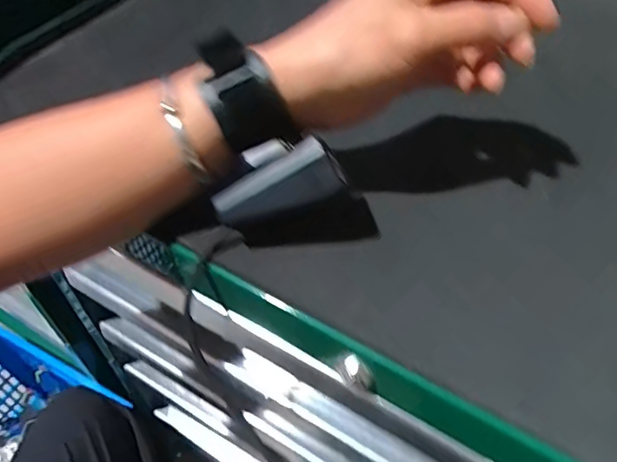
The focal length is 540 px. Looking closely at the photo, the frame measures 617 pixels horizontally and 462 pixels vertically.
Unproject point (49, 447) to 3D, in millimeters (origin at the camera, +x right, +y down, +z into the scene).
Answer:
(-319, 267, 660)

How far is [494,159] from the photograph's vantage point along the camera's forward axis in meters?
0.365

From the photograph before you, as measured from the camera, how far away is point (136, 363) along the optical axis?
65.9 cm

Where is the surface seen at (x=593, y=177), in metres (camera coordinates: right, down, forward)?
(0.191, -0.035, 0.355)

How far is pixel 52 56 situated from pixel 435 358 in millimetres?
422

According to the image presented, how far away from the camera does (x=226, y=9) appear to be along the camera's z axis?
1.674ft

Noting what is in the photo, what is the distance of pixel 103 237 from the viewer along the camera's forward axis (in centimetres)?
29.7

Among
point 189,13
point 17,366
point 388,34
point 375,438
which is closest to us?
point 388,34

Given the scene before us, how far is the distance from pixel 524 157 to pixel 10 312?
881 mm

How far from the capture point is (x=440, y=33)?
25.1 cm

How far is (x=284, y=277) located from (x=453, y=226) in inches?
4.12

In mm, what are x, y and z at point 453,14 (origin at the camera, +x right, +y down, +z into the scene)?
(68, -102, 253)

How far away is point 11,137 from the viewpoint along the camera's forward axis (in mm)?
290

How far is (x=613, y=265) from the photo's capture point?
0.325 metres

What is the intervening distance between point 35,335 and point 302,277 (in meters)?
0.854

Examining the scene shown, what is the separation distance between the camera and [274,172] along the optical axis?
11.01 inches

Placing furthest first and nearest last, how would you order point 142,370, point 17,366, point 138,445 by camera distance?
point 17,366 > point 138,445 > point 142,370

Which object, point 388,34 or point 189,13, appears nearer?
point 388,34

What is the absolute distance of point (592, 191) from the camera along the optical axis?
1.146ft

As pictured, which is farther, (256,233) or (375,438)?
(375,438)

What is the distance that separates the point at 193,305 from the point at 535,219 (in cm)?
22.0

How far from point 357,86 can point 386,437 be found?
0.260 metres

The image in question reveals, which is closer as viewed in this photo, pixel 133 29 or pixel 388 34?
pixel 388 34
